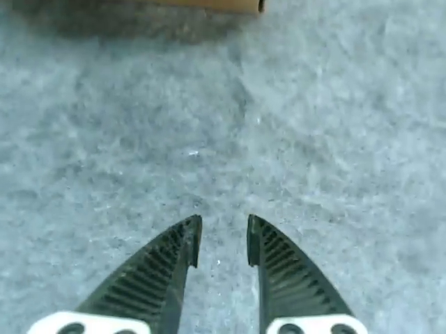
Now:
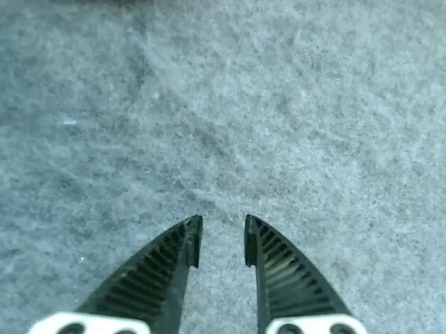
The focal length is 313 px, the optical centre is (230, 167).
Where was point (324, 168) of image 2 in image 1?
[430, 157]
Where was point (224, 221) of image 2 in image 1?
[331, 221]
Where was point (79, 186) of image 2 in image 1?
[207, 203]
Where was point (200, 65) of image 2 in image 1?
[293, 81]
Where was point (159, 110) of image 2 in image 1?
[262, 131]
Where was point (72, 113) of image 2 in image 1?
[194, 145]
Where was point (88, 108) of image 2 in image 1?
[205, 139]
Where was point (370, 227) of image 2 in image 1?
out of view
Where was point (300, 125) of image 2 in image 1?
[398, 118]
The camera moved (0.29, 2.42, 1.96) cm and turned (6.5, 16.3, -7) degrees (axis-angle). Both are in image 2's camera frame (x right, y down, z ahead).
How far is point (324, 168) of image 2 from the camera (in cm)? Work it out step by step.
Match in image 1: (430, 157)
Lens distortion: small
Without the rotation = (430, 157) rotated by (-6.5, -16.3, 7) degrees = (320, 208)
Shift in y = 208 - 168 = 40 px
Pixels from centre = 208 - 167 = 41 px
Depth = (focal length * move down - pixels from centre * move ahead) / shift = (313 * 2.42 - 41 * 1.96) / 40 = (757.46 - 80.36) / 40 = 677.1 / 40 = 16.9 cm
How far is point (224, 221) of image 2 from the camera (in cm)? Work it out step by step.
Match in image 1: (331, 221)
Lens distortion: small
Without the rotation = (331, 221) rotated by (-6.5, -16.3, 7) degrees = (231, 262)
Shift in y = 262 - 221 = 41 px
Pixels from centre = 262 - 167 = 95 px
Depth = (focal length * move down - pixels from centre * move ahead) / shift = (313 * 2.42 - 95 * 1.96) / 41 = (757.46 - 186.2) / 41 = 571.26 / 41 = 13.9 cm
